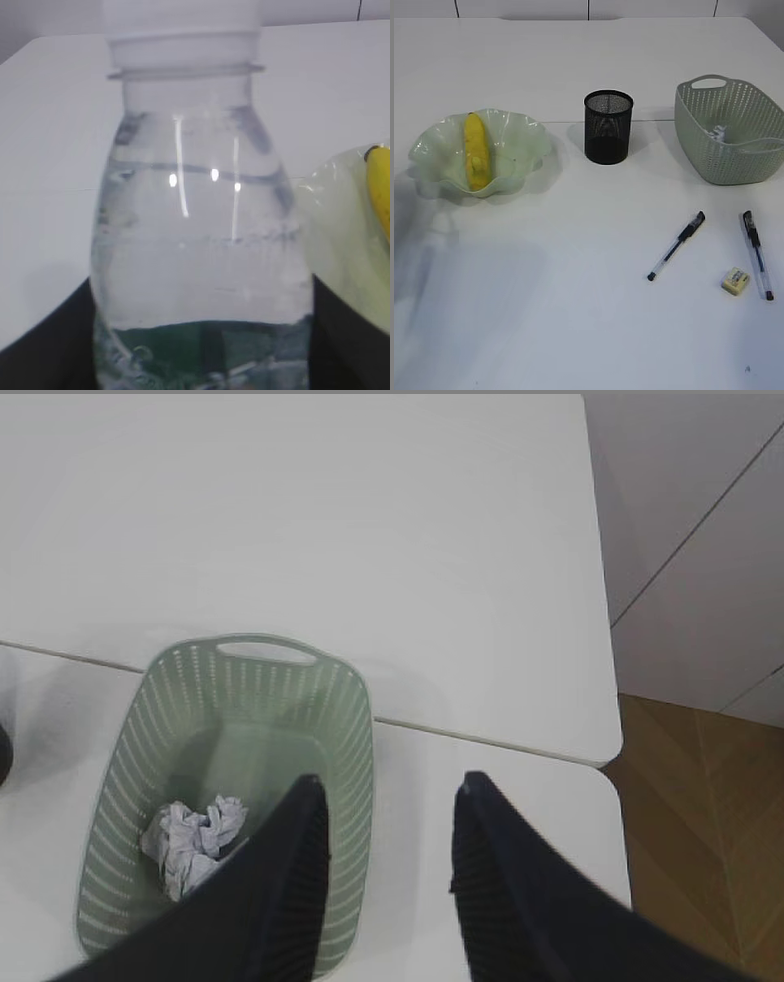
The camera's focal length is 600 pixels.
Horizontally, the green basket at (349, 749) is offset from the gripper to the left.
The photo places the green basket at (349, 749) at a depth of 0.439 m.
